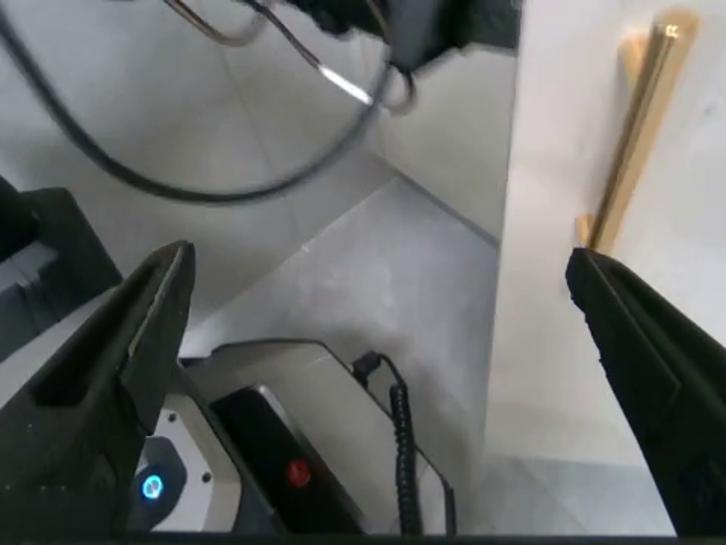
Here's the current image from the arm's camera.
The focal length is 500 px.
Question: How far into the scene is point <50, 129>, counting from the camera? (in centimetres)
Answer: About 64.2 cm.

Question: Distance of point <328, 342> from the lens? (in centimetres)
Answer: 90.9 cm.

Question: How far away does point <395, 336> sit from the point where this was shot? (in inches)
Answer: Close to 34.8 in.

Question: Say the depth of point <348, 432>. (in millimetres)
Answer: The depth is 711 mm.

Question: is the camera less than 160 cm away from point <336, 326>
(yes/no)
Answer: Yes

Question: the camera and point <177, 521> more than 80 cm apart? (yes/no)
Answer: No

